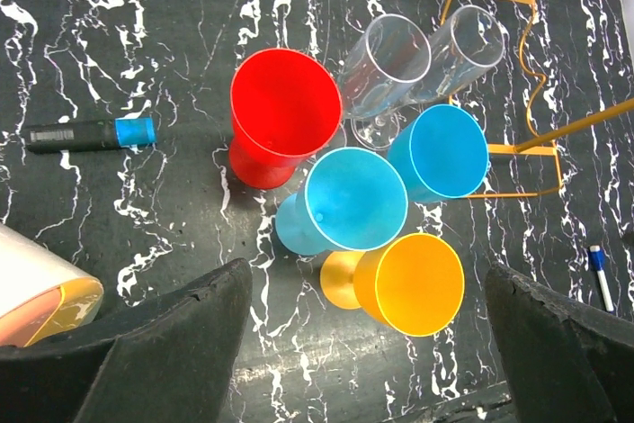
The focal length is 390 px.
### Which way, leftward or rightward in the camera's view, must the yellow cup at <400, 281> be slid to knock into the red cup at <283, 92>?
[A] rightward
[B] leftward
[B] leftward

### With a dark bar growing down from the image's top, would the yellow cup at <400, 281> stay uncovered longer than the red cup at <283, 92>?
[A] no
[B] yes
[B] yes

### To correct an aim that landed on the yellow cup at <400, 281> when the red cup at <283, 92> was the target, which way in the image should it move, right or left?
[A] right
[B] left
[B] left

